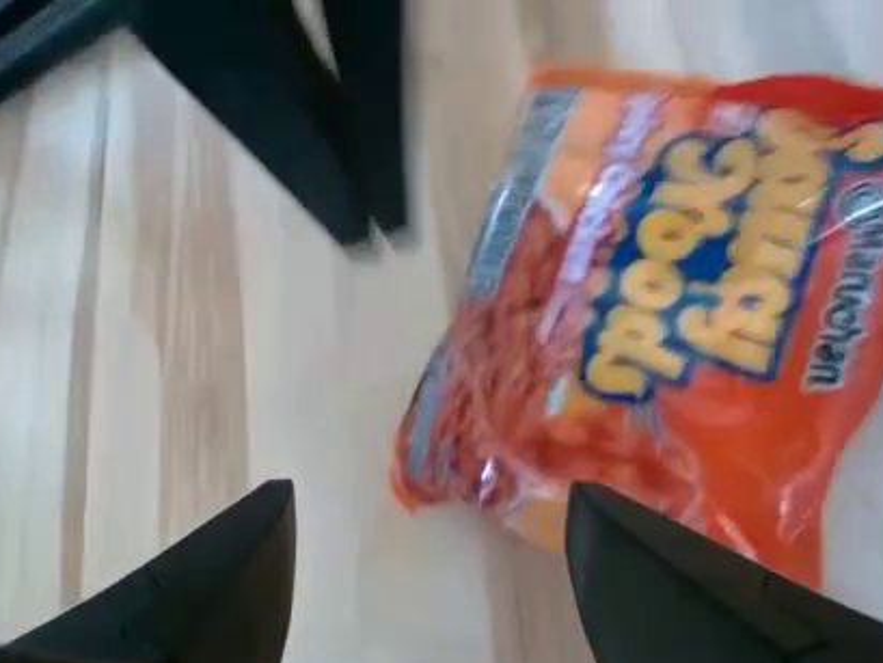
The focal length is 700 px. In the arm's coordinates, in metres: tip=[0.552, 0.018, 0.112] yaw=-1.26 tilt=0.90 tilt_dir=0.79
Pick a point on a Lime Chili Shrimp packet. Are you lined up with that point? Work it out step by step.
Lime Chili Shrimp packet: pixel (659, 363)
Spot straight below the gripper: (599, 591)
Error right in the picture ≈ 0.030 m
Error up in the picture ≈ 0.046 m
Picture right, in the arm's axes = (cos(yaw), sin(yaw)) = (cos(-1.26), sin(-1.26)) = (0.306, -0.952)
Picture up, in the arm's axes = (-sin(yaw), cos(yaw)) = (0.952, 0.306)
Move = error right · picture right + error up · picture up = 0.030 · (0.306, -0.952) + 0.046 · (0.952, 0.306) = (0.053, -0.014) m
Goal = tip + move = (0.552, 0.018) + (0.053, -0.014) = (0.605, 0.004) m
Length of the move = √(0.053² + (-0.014)²) = 0.055 m
Lined up (within 0.02 m)? 0.055 ≥ 0.02, so no
